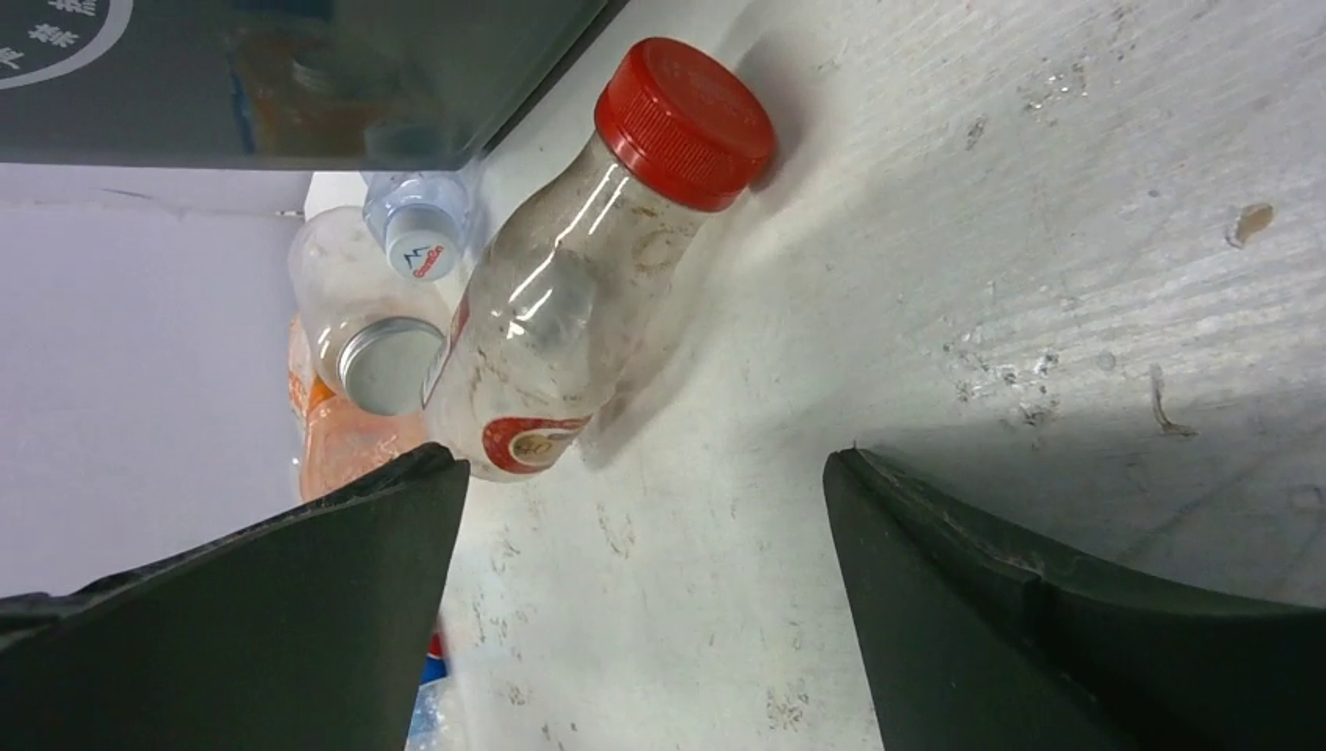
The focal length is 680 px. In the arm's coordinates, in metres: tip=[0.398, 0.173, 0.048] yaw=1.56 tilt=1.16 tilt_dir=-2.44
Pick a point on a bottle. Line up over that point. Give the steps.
Bottle: at (573, 273)
Spot straight below the gripper: (778, 437)
Gap right in the picture ≈ -0.029 m
Gap up in the picture ≈ 0.042 m
Picture right, in the arm's axes = (cos(yaw), sin(yaw)) = (cos(1.56), sin(1.56)) = (0.011, 1.000)
Picture up, in the arm's axes = (-sin(yaw), cos(yaw)) = (-1.000, 0.011)
Move = gap right × picture right + gap up × picture up = -0.029 × (0.011, 1.000) + 0.042 × (-1.000, 0.011) = (-0.042, -0.029) m
Target = tip + move = (0.398, 0.173) + (-0.042, -0.029) = (0.356, 0.144) m
Length of the move = √((-0.042)² + (-0.029)²) = 0.051 m
Lined up already (within 0.02 m)? 0.051 ≥ 0.02, so no
